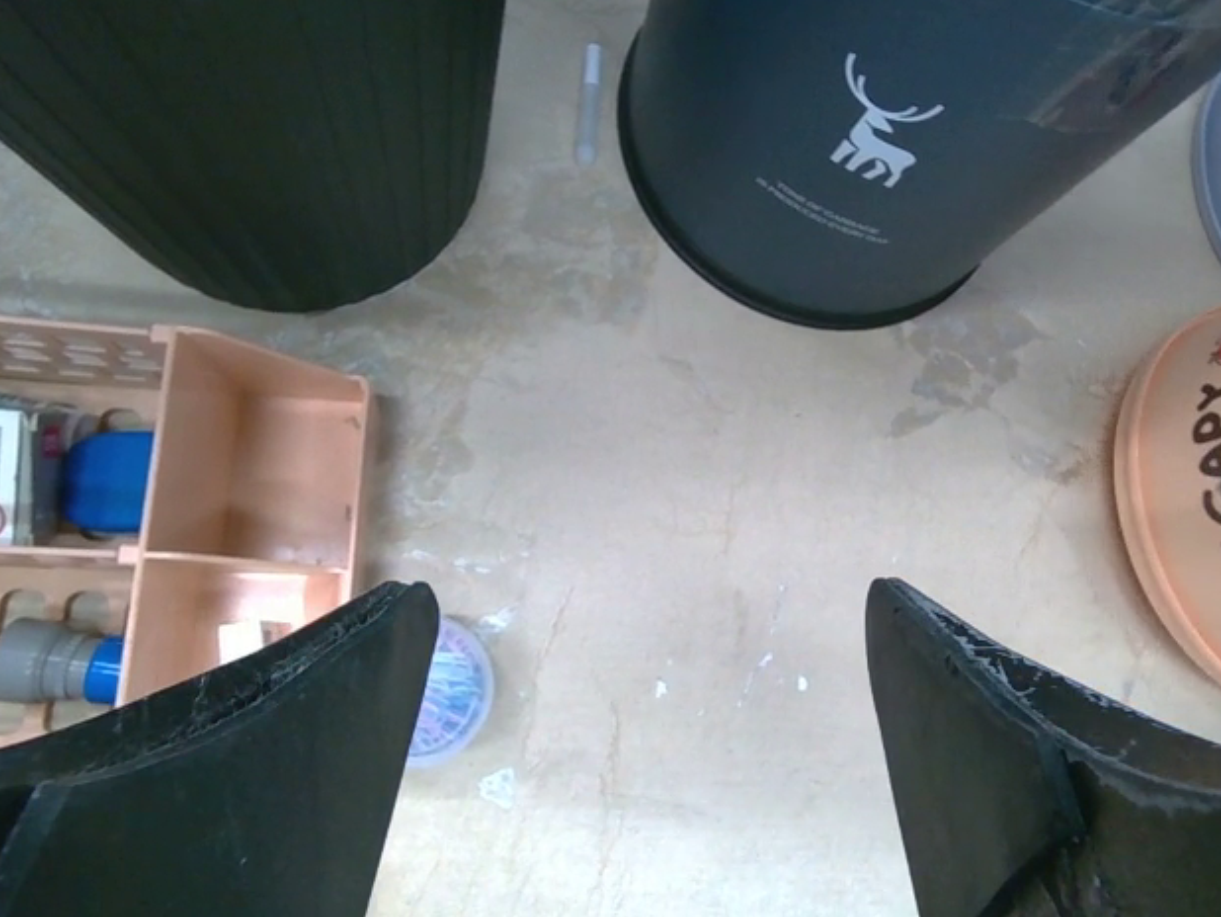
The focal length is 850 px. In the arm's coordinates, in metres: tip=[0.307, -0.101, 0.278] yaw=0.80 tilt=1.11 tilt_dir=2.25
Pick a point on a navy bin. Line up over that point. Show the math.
Navy bin: at (870, 113)
Where the gripper would land: (545, 646)
Error right in the picture ≈ 0.095 m
Error up in the picture ≈ 0.178 m
Picture right, in the arm's axes = (cos(yaw), sin(yaw)) = (cos(0.80), sin(0.80)) = (0.697, 0.717)
Picture up, in the arm's axes = (-sin(yaw), cos(yaw)) = (-0.717, 0.697)
Move = error right × picture right + error up × picture up = 0.095 × (0.697, 0.717) + 0.178 × (-0.717, 0.697) = (-0.061, 0.192) m
New position = tip + move = (0.307, -0.101) + (-0.061, 0.192) = (0.246, 0.091) m
Length of the move = √((-0.061)² + 0.192²) = 0.201 m
Lined up before the move (within 0.02 m)? 0.201 ≥ 0.02, so no
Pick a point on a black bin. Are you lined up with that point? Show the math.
Black bin: at (236, 113)
Where the gripper would land: (545, 646)
Error right in the picture ≈ -0.103 m
Error up in the picture ≈ 0.136 m
Picture right, in the arm's axes = (cos(yaw), sin(yaw)) = (cos(0.80), sin(0.80)) = (0.697, 0.717)
Picture up, in the arm's axes = (-sin(yaw), cos(yaw)) = (-0.717, 0.697)
Move = error right × picture right + error up × picture up = -0.103 × (0.697, 0.717) + 0.136 × (-0.717, 0.697) = (-0.169, 0.021) m
New position = tip + move = (0.307, -0.101) + (-0.169, 0.021) = (0.138, -0.080) m
Length of the move = √((-0.169)² + 0.021²) = 0.170 m
Lined up (within 0.02 m)? 0.170 ≥ 0.02, so no
